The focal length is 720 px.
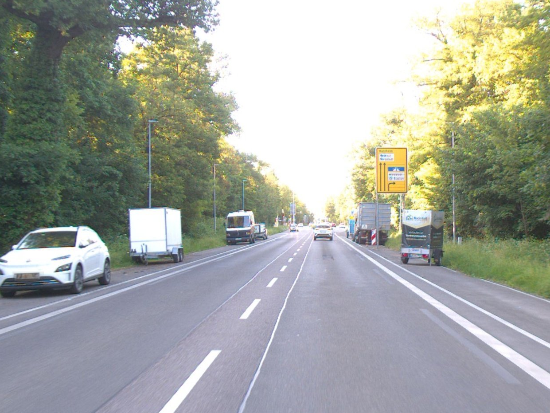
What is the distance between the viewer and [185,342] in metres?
9.72

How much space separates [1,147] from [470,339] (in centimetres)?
2730

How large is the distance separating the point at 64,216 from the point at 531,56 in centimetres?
2866

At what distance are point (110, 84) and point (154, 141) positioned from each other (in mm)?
5752

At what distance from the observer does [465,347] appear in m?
9.13

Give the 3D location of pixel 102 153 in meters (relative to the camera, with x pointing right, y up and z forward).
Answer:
(-11.14, 3.29, 47.73)

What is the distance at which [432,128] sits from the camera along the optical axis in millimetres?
68020

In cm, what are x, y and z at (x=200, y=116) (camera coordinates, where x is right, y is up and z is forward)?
(-655, 755, 6445)

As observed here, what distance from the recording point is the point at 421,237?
92.9 feet

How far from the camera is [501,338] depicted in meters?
9.78

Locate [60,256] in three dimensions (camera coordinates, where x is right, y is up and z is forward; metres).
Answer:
(-4.98, -1.11, 17.12)

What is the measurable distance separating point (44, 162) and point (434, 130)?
3392 cm

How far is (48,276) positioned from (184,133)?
48.4 m

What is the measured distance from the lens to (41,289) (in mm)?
16818

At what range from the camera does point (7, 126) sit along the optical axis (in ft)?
113

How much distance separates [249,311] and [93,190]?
106 feet

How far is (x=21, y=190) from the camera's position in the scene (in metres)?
31.1

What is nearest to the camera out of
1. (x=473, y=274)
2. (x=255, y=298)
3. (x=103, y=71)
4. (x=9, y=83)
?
(x=255, y=298)

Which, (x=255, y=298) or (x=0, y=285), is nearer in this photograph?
(x=255, y=298)

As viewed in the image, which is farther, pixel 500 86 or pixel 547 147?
pixel 500 86

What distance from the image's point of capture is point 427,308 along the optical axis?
1339 cm

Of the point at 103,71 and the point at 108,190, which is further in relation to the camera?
the point at 103,71

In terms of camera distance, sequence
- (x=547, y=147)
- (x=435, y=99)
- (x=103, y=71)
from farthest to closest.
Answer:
(x=435, y=99) > (x=103, y=71) > (x=547, y=147)
